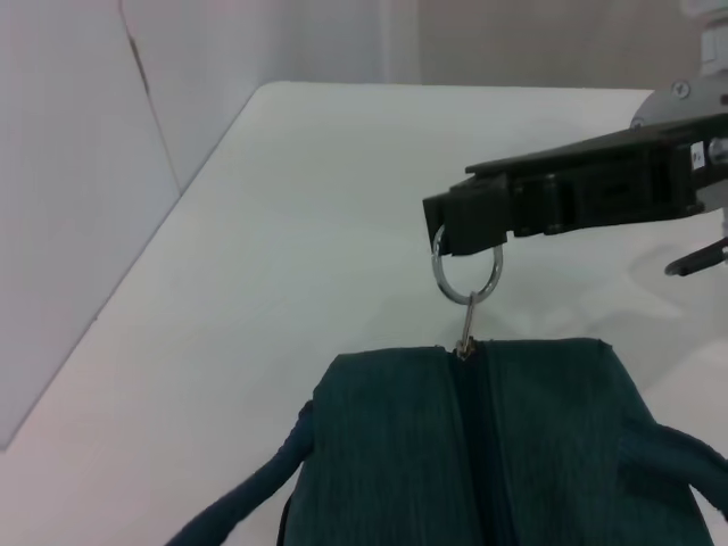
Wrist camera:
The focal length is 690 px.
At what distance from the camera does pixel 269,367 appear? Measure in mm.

About 477 millimetres from the camera.

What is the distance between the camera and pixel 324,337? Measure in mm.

Approximately 494 millimetres.

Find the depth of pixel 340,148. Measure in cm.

Estimated at 65.9 centimetres.

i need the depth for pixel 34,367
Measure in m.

Approximately 0.461 metres.

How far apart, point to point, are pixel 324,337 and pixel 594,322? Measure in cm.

Best guess: 18.9 centimetres.

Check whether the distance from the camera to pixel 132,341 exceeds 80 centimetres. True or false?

false

